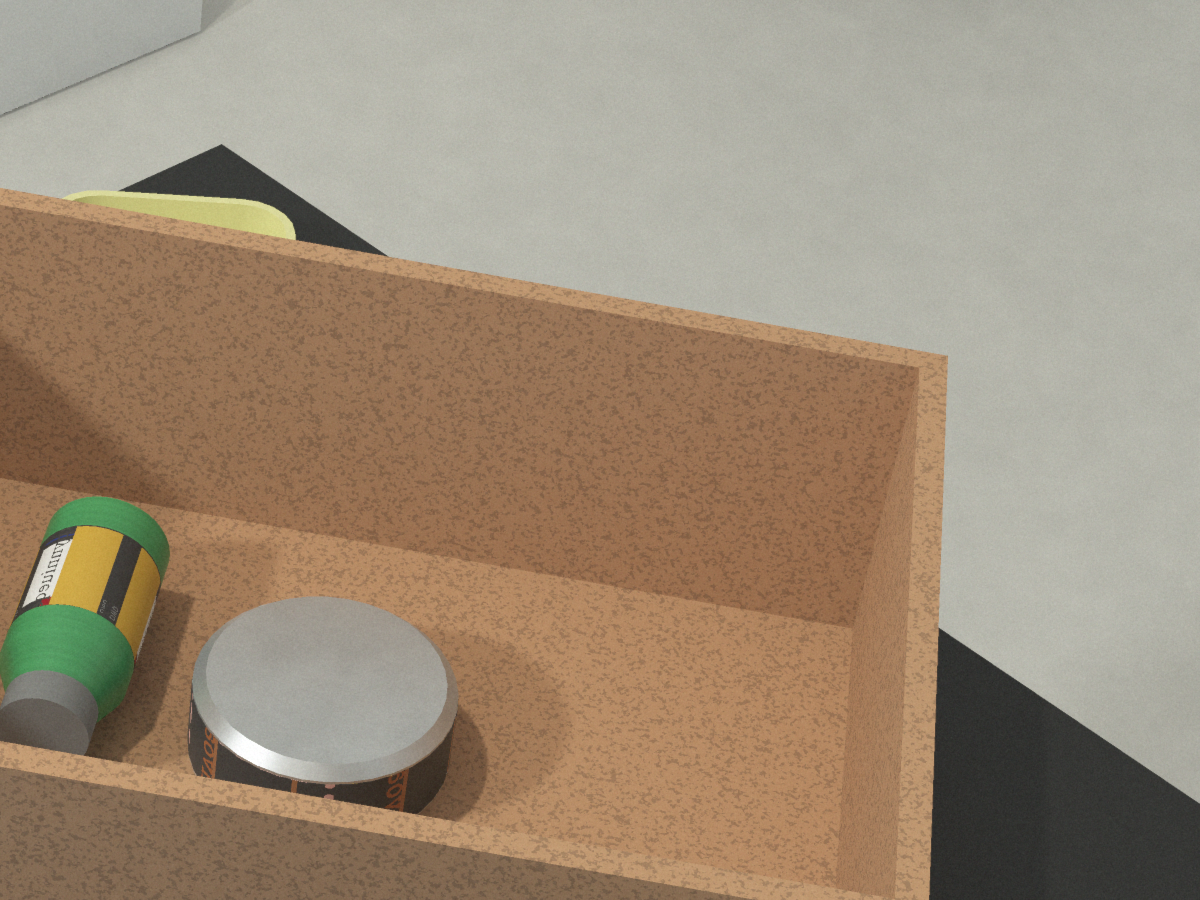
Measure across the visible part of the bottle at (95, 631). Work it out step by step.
Real size ~ 4.1 cm
Edges: (17, 606), (140, 646)
Size in pixels = sqrt((140 - 17)**2 + (646 - 606)**2) = 129 px
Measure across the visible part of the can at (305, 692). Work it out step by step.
Real size ~ 8.4 cm
Edges: (193, 673), (455, 719)
Size in pixels = sqrt((455 - 193)**2 + (719 - 673)**2) = 266 px
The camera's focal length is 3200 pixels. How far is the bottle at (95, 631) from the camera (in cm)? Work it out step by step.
Distance = focal length * real size / size in pixels = 3200 * 4.1 / 129 = 101.7 cm
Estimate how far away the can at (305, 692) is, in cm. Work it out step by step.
Distance = focal length * real size / size in pixels = 3200 * 8.4 / 266 = 101.1 cm
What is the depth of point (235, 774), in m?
1.00
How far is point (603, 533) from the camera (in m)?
1.11
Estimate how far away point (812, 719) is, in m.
1.09
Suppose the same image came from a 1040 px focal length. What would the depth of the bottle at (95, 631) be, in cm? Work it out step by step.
Distance = focal length * real size / size in pixels = 1040 * 4.1 / 129 = 33.1 cm
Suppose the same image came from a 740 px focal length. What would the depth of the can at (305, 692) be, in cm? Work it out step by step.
Distance = focal length * real size / size in pixels = 740 * 8.4 / 266 = 23.4 cm
